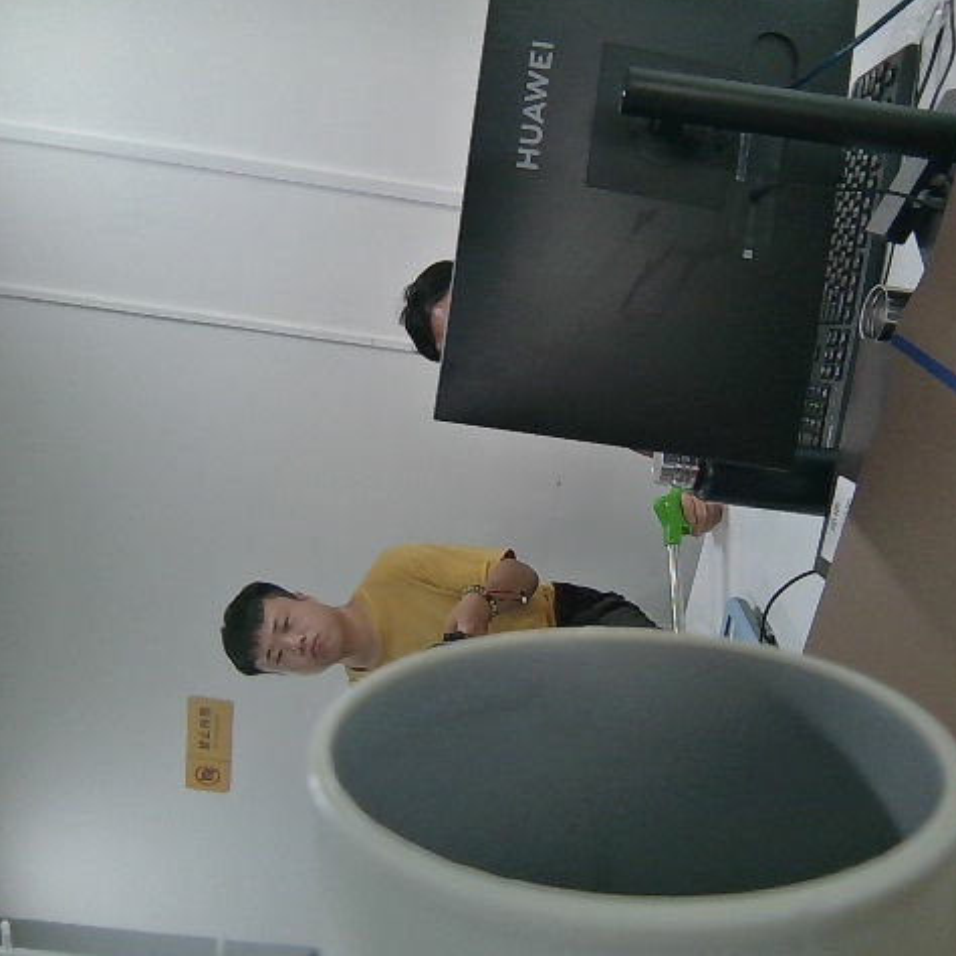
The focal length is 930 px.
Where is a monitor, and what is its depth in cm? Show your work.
Position in the image: (638, 281)
Edge pixels: (467, 181), (829, 229)
Size in pixels = √((829 − 467)² + (229 − 181)²) = 365 px
Actual size ≈ 31.3 cm
Distance from the camera = focal length × actual size / size in pixels = 930 × 31.3 / 365 = 79.8 cm
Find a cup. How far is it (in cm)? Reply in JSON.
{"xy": [593, 789], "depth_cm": 15.4}
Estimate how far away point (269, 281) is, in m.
2.612
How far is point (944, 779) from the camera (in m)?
0.116
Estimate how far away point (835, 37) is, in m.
0.805
